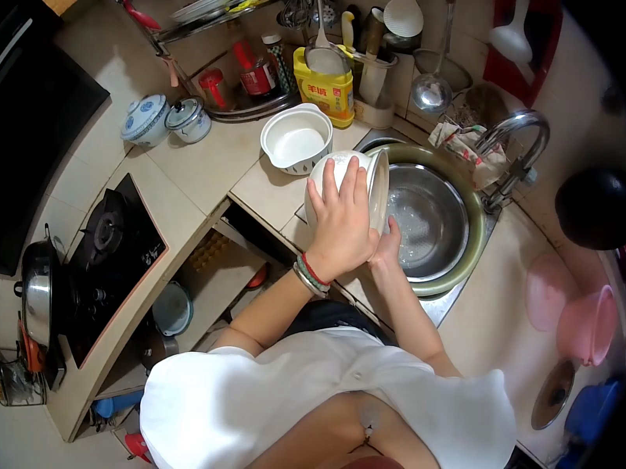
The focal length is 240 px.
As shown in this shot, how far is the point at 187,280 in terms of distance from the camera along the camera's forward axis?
116.7 centimetres

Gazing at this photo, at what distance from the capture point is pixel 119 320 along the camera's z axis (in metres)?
0.521

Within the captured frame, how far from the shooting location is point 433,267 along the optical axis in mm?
548

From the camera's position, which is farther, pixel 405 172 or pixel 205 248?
pixel 205 248

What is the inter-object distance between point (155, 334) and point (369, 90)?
1.426 m

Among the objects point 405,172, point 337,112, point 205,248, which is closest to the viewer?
point 337,112

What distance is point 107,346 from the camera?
0.504 metres

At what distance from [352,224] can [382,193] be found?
202mm

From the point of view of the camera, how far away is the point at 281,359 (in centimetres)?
22.9

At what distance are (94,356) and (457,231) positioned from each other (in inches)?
47.61

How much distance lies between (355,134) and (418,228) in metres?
0.307

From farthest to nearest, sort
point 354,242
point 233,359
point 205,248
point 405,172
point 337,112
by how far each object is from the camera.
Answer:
point 205,248
point 405,172
point 337,112
point 354,242
point 233,359

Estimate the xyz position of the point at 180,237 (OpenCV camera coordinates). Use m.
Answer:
(-0.365, 0.006, 0.591)

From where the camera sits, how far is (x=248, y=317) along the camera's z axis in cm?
32.8

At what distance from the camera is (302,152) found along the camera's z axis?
61.3cm

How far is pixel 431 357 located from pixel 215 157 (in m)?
0.740

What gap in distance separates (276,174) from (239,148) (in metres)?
0.165

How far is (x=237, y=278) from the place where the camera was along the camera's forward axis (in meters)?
1.155

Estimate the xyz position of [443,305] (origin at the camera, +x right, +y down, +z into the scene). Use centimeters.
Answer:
(29.0, 14.9, 45.3)

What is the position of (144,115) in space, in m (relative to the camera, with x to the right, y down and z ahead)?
(-0.555, -0.420, 0.594)

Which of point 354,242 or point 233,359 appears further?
point 354,242

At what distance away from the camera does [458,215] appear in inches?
21.65
